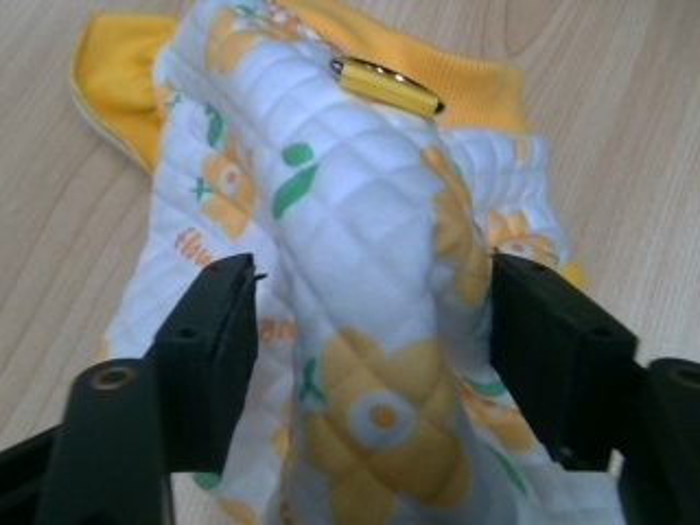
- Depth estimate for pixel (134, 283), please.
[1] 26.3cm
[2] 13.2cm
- 2
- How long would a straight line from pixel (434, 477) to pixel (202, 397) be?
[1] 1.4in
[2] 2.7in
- 1
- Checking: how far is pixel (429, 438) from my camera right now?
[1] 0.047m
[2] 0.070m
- 2
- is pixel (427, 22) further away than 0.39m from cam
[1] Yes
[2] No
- 2
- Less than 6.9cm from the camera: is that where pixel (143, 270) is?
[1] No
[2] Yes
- 1
